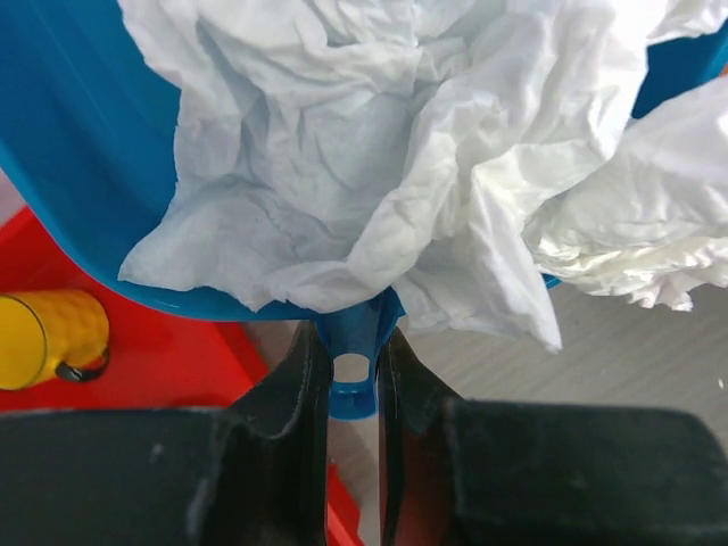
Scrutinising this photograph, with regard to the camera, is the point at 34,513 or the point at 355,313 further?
the point at 355,313

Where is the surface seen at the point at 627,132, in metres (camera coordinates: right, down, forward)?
(0.049, -0.027, 0.083)

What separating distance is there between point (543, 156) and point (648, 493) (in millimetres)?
67

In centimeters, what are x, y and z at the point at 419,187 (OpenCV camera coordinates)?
(1.0, -1.6, 8.0)

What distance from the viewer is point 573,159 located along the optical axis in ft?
0.274

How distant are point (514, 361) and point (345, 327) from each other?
33.6cm

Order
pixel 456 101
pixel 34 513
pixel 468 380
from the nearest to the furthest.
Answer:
pixel 34 513 < pixel 456 101 < pixel 468 380

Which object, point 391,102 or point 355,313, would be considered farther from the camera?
point 355,313

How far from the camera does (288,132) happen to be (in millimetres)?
89

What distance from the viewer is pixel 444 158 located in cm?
7.9

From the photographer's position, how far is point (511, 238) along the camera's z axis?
3.21 inches

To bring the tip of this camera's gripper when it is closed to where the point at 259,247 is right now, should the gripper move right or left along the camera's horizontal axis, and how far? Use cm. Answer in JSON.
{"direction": "left", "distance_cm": 2.1}

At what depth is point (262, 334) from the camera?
0.455 metres

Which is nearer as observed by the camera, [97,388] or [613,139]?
[613,139]

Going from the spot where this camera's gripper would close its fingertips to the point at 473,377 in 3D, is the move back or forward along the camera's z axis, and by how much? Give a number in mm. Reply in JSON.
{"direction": "forward", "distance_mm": 274}

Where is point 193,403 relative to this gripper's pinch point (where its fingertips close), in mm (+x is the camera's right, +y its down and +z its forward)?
(-177, 116, 319)

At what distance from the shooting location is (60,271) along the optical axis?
0.473 meters

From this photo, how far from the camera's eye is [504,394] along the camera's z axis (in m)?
0.420

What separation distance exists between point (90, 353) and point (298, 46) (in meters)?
0.463

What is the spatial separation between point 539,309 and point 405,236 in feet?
0.091

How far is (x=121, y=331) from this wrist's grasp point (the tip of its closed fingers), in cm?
41.9

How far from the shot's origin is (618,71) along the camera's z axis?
7.6cm

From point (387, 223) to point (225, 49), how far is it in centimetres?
4.5

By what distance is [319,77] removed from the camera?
8.4cm

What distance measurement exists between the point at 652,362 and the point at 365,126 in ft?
1.363

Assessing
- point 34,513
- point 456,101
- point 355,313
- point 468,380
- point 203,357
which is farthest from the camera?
point 203,357

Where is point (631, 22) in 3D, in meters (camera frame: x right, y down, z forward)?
(0.044, -0.042, 0.074)
